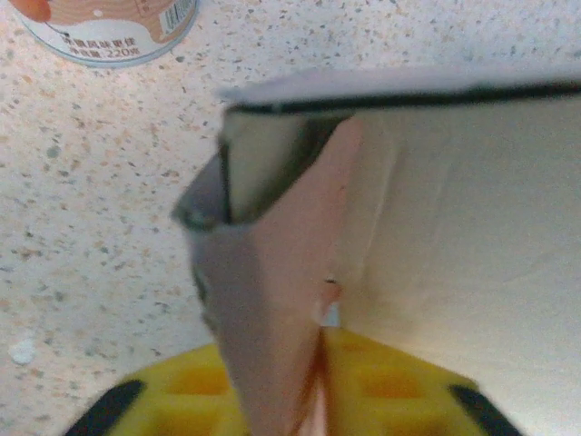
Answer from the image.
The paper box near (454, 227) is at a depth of 13.0 cm.
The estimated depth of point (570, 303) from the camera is 13.5 cm.
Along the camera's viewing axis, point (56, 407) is 11.5 cm out.
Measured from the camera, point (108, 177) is 13.4 cm away.
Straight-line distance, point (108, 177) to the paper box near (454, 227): 13.1 cm.
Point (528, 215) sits 13.1 cm from the camera.
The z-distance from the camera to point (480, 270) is 13.1 cm.
